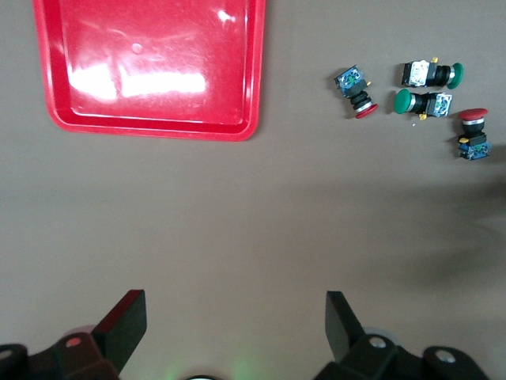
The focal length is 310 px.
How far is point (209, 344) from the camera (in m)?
0.64
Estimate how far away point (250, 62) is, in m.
0.47
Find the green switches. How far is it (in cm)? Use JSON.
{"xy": [423, 100], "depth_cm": 47.8}
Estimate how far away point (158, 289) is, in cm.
60.5
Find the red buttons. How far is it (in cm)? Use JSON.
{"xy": [357, 91], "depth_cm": 47.1}
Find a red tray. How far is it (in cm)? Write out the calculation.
Pixel: (149, 131)
Opposite edges: (42, 70), (261, 70)
Apparent span = 261 - 42 = 219 px
Real span ≈ 33.5 cm
Distance = focal length × real span / apparent span = 310 × 33.5 / 219 = 47.4 cm
